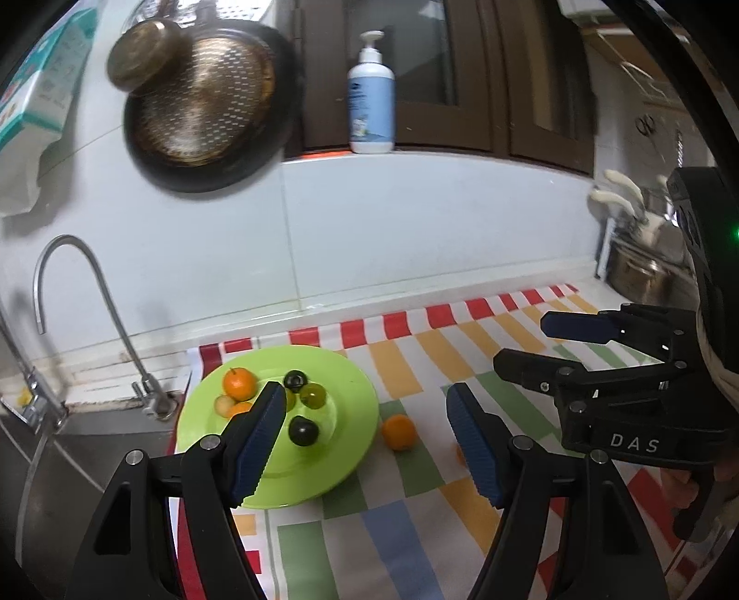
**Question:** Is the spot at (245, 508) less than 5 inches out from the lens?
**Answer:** No.

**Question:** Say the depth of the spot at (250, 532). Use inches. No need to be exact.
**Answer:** 7 inches.

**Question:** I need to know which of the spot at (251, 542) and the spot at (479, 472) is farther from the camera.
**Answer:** The spot at (251, 542).

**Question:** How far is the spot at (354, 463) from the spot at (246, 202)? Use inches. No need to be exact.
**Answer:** 12 inches.

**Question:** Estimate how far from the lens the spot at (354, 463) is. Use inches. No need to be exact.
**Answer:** 8 inches.

